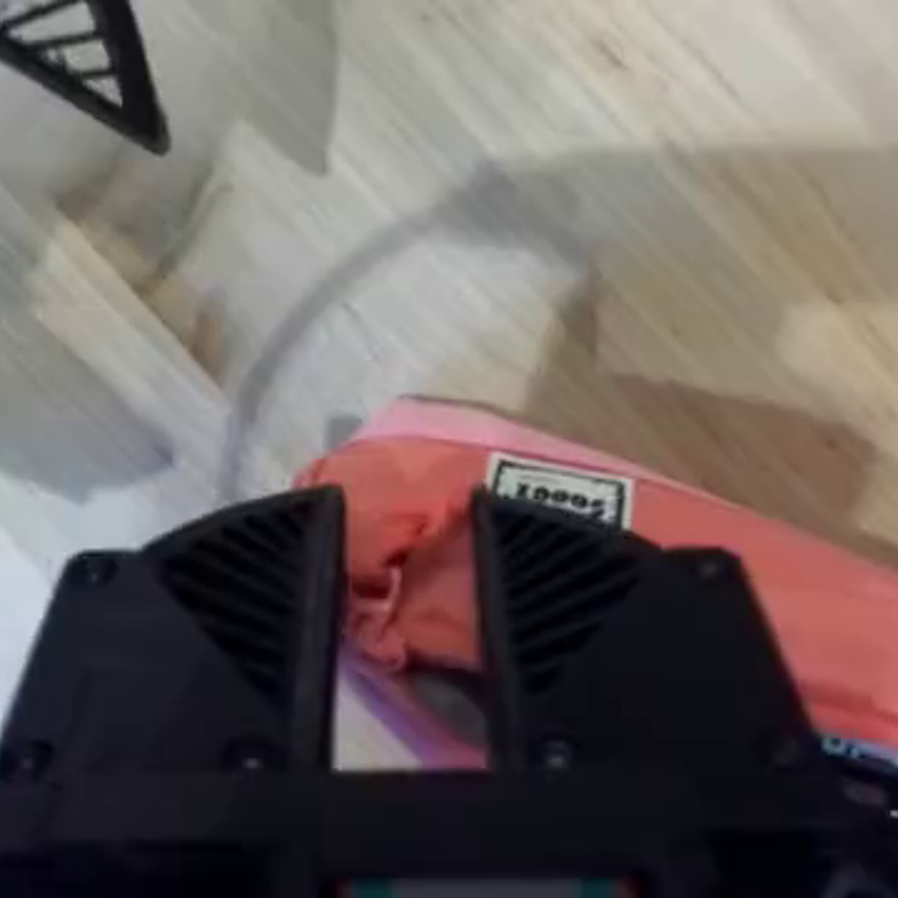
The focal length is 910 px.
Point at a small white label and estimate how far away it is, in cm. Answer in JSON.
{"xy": [577, 490], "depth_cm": 23.2}
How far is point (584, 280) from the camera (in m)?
0.255
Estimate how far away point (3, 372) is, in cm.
29.2
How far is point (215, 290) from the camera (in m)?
0.274
